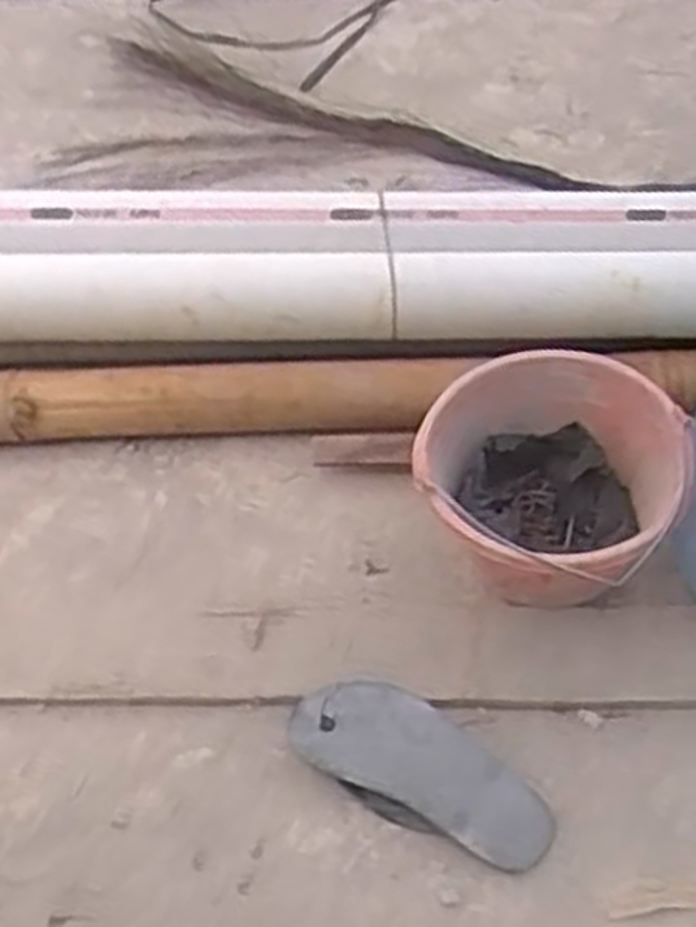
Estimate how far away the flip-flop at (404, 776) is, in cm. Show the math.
Edge pixels: (309, 695), (542, 859)
Actual size ≈ 25.3 cm
Size in pixels = √((542 - 309)² + (859 - 695)²) = 285 px
Focal length ≈ 1130 px
Distance from the camera = focal length × actual size / size in pixels = 1130 × 25.3 / 285 = 100.3 cm
